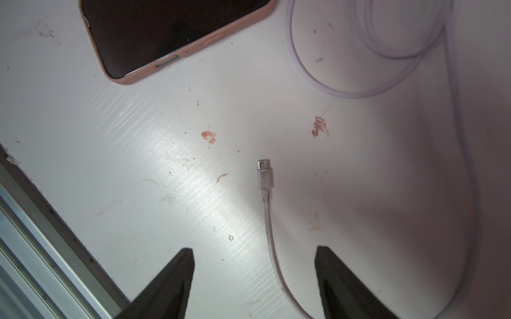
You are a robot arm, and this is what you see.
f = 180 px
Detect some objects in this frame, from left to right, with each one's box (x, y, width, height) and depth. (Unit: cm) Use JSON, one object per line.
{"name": "smartphone in pink case", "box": [79, 0, 198, 85], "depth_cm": 14.6}
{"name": "white charging cable", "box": [258, 0, 224, 319], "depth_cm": 13.4}

